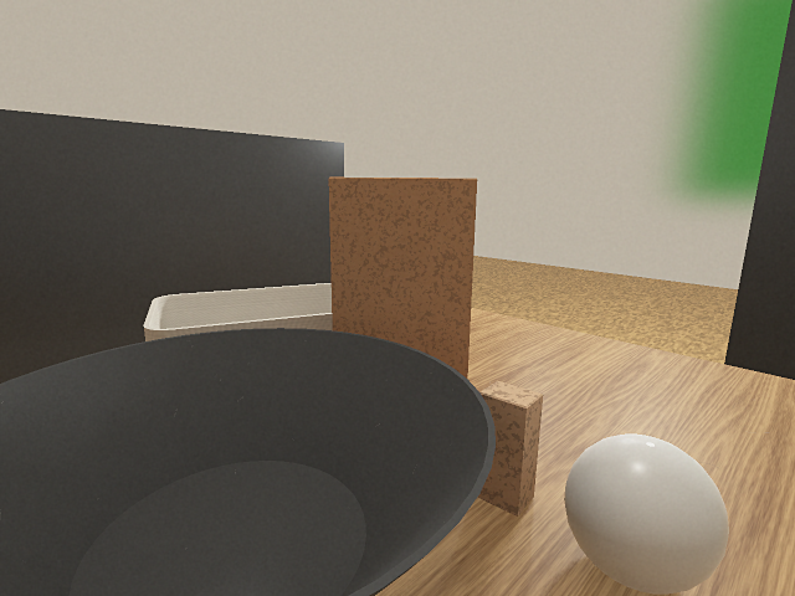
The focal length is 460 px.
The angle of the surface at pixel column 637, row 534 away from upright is 14°.
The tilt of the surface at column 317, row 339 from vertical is 35°.
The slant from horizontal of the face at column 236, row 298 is 90°.
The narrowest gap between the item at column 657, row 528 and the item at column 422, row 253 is 14.3cm.
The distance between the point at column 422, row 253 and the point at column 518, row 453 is 16.9cm.
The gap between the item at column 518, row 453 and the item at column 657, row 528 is 2.4cm.
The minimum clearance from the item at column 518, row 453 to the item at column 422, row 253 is 9.7cm.
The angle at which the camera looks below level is 13°.
